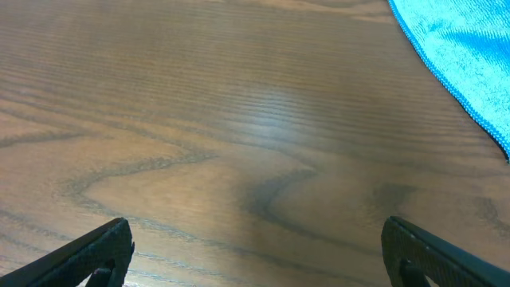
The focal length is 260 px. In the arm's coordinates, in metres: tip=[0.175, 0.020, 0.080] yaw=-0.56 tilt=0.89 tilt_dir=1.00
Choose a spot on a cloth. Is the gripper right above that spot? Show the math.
Cloth: pixel (456, 29)
Spot straight below the gripper: (251, 252)
Offset right in the image ≈ 0.206 m
Offset up in the image ≈ 0.208 m
Image right, in the arm's axes = (cos(yaw), sin(yaw)) = (cos(-0.56), sin(-0.56)) = (0.847, -0.531)
Image up, in the arm's axes = (-sin(yaw), cos(yaw)) = (0.531, 0.847)
Move = offset right * image right + offset up * image up = 0.206 * (0.847, -0.531) + 0.208 * (0.531, 0.847) = (0.285, 0.067) m
Goal = tip + move = (0.175, 0.020) + (0.285, 0.067) = (0.460, 0.087) m
Length of the move = sqrt(0.285^2 + 0.067^2) = 0.293 m
Lined up (within 0.02 m)? 0.293 >= 0.02, so no
